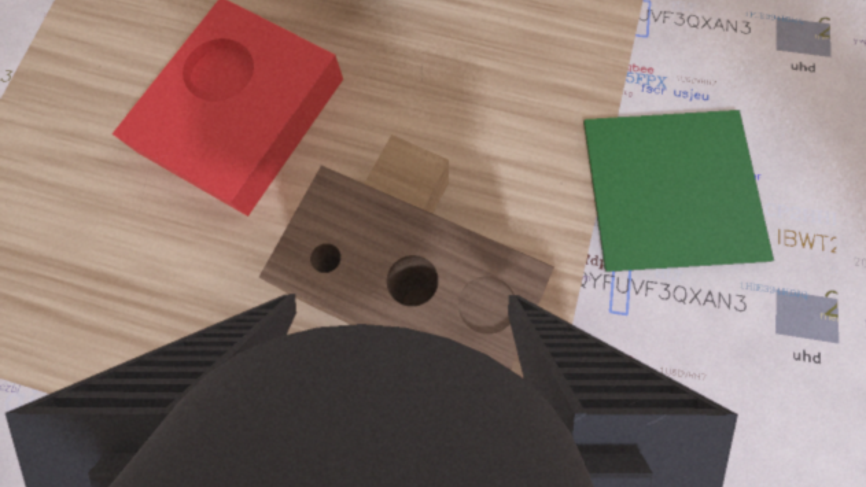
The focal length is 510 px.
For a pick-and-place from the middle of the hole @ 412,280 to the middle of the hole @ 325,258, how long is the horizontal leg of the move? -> 3.4cm
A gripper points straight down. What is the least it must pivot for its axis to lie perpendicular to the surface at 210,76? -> 0 deg
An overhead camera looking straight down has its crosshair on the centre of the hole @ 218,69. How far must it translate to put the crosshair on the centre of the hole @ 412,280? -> 16.0cm
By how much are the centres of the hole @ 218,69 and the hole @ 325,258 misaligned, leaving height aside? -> 13.3cm
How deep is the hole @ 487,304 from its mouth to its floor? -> 0.3cm
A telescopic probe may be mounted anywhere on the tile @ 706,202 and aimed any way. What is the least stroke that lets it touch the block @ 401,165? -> 7.6cm
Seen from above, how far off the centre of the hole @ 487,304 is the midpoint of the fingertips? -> 3.0cm
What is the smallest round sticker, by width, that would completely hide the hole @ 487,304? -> 2.1cm
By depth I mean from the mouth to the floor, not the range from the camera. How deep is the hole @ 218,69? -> 0.8cm
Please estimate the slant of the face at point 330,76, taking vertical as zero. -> 1 deg
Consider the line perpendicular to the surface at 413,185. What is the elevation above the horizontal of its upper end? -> 90 deg
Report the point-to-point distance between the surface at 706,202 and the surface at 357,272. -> 18.6cm
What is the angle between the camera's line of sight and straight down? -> 15 deg
